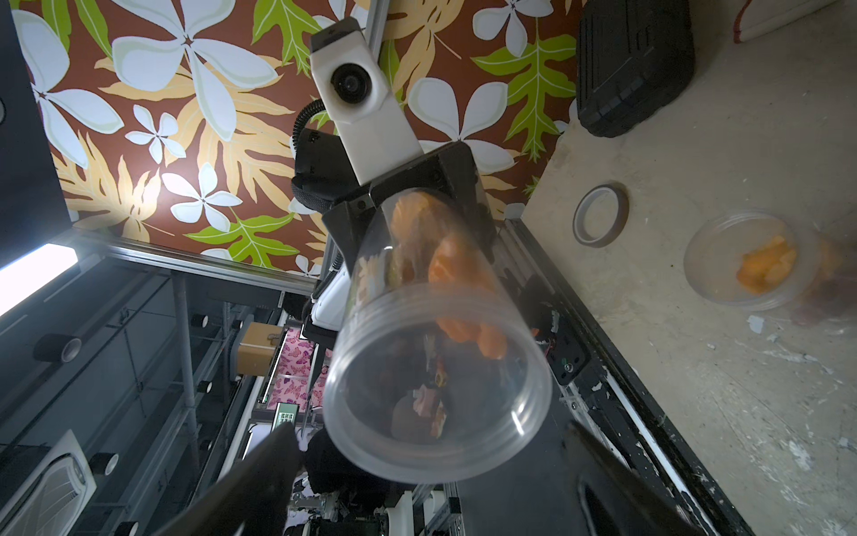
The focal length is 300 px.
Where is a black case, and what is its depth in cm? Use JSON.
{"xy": [635, 41], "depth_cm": 39.4}
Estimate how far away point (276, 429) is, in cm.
8.8
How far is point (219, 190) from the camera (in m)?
0.635
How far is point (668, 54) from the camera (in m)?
0.363
